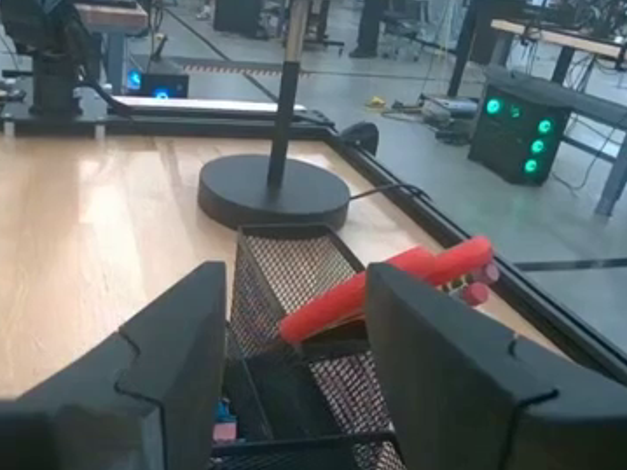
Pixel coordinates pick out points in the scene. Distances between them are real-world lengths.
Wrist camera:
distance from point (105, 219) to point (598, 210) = 296.5 centimetres.
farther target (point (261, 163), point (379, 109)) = Point (379, 109).
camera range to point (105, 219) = 49.2 centimetres.
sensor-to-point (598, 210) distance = 300.7 centimetres.
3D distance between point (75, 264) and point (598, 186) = 321.3 centimetres.
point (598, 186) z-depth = 316.9 centimetres.
